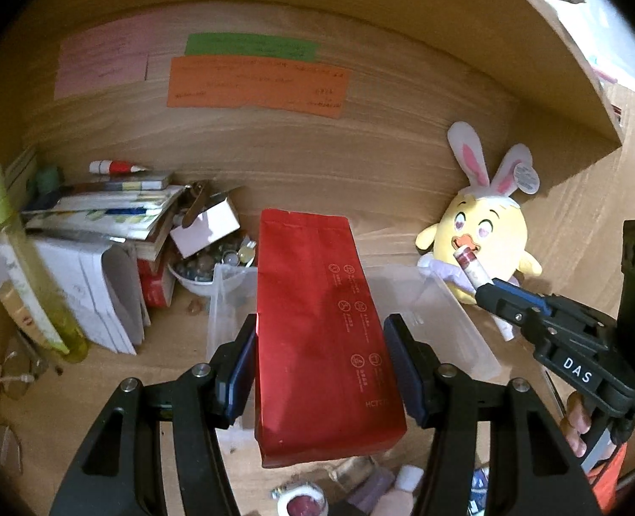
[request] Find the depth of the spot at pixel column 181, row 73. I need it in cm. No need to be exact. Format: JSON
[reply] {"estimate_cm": 20}
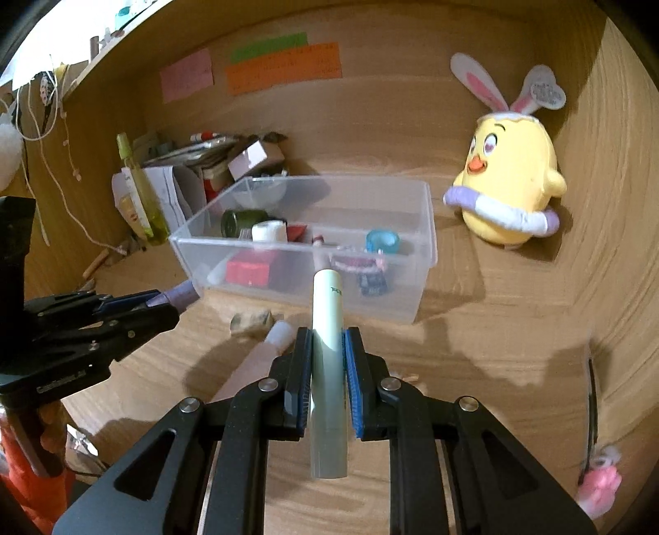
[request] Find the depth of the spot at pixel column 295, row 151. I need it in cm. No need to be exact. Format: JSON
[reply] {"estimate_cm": 41}
